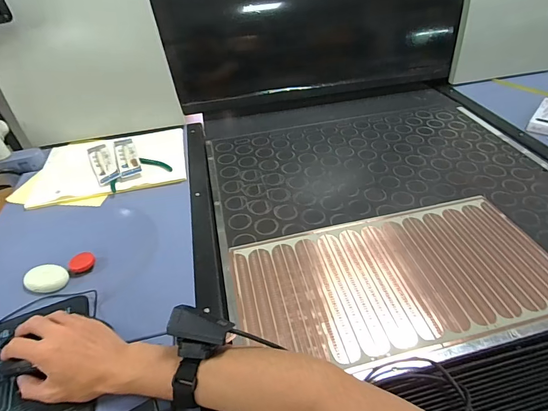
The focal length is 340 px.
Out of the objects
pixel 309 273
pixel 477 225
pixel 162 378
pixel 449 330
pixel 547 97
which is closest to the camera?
pixel 162 378

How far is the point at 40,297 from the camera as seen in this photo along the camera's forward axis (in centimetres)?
56.5

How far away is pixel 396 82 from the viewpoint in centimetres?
101.9

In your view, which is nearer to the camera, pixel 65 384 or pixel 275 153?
pixel 65 384

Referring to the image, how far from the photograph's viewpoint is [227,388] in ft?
1.160

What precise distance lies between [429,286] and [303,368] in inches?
10.29

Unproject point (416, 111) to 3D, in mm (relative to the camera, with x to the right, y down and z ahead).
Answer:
(404, -266, 957)

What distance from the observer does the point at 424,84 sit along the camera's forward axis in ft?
3.481

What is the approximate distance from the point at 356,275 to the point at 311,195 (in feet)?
0.702

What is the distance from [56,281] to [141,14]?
0.613 metres

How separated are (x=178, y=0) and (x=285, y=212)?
42.49 inches

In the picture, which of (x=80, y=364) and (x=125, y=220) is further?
(x=125, y=220)

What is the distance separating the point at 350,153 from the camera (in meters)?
0.798

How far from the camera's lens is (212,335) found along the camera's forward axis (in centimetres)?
36.7

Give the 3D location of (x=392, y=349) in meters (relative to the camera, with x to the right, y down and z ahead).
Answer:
(0.150, 0.182, 0.430)

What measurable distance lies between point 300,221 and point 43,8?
2.320 ft

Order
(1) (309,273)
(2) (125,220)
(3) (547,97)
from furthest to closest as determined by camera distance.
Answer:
1. (3) (547,97)
2. (2) (125,220)
3. (1) (309,273)

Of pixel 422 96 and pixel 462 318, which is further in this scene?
pixel 422 96

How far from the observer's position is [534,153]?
0.756 meters

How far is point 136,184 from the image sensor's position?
74.1 centimetres

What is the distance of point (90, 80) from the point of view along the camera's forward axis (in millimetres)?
842

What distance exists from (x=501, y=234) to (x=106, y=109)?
0.912m

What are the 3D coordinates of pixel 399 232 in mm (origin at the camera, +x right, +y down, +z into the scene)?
(218, 47, 588)
